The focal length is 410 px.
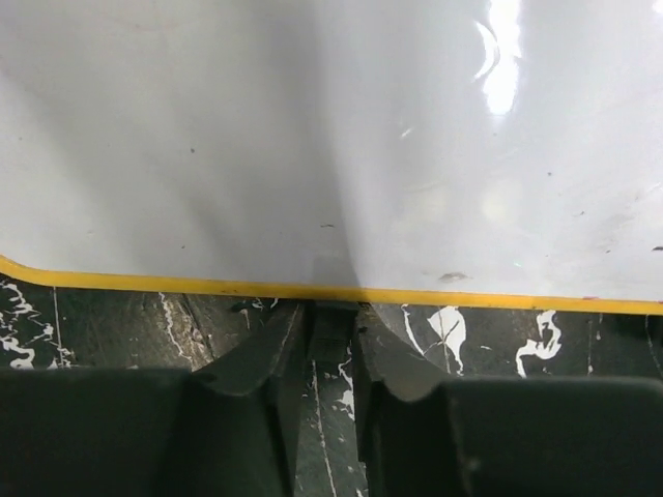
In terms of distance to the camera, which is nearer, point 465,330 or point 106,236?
point 106,236

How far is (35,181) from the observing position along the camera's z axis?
12.2 cm

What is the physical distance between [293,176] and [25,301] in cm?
10.6

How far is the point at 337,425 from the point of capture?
0.522 ft

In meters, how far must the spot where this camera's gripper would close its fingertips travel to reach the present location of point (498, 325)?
0.071

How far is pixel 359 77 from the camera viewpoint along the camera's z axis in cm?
10.9

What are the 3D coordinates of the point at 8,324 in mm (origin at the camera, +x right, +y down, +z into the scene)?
(-114, 25, 141)

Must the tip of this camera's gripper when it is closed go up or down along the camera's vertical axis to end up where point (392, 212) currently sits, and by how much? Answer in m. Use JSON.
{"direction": "up", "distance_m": 0.032}

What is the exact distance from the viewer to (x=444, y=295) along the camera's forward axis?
13.9 cm

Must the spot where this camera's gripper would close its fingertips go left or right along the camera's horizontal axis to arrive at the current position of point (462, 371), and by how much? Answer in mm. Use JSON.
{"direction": "right", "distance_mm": 54}

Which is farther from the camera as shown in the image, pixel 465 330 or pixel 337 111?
pixel 465 330

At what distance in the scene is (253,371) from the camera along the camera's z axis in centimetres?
8.2

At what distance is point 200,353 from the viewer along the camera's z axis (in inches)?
5.90

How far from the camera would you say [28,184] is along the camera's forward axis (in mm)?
123

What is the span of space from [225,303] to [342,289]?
0.045 m

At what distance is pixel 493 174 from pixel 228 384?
9.5cm

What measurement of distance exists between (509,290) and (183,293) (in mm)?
115

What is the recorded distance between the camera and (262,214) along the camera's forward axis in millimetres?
127

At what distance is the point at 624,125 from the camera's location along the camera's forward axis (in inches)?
4.51

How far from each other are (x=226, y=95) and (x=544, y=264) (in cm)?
11.3

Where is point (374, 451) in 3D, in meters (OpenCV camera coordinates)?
(0.007, 0.035, 0.071)

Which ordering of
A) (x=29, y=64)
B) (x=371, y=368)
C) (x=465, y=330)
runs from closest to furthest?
(x=371, y=368)
(x=29, y=64)
(x=465, y=330)

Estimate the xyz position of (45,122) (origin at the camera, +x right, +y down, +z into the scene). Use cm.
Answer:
(-8.3, -3.7, 11.5)

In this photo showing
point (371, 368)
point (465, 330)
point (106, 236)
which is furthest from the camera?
point (465, 330)

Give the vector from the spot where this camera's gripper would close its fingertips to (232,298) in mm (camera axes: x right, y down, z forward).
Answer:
(-35, -2, 0)

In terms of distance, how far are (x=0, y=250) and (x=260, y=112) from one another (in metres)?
0.100

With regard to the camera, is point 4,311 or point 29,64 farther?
point 4,311
